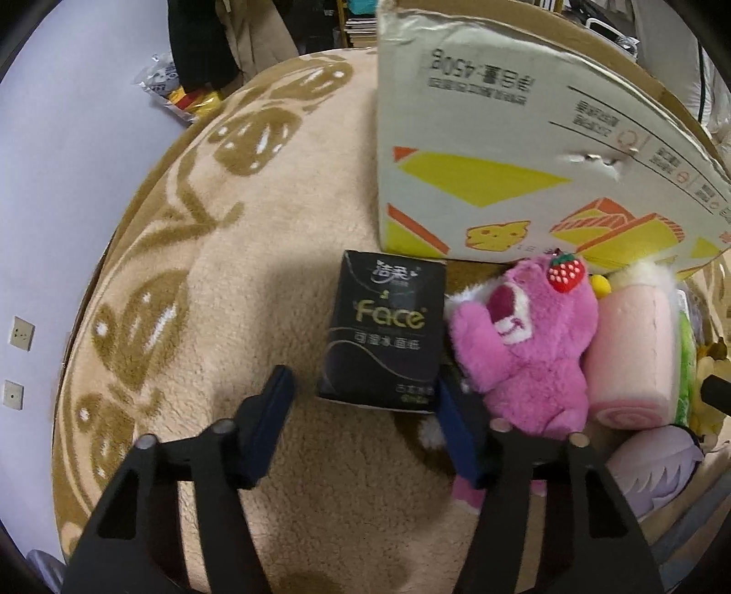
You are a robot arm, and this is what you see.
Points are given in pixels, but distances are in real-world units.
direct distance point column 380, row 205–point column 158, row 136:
1109 millimetres
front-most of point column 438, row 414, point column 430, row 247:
Point column 438, row 414
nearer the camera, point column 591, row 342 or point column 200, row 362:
Point column 591, row 342
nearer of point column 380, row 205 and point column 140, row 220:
Point column 380, row 205
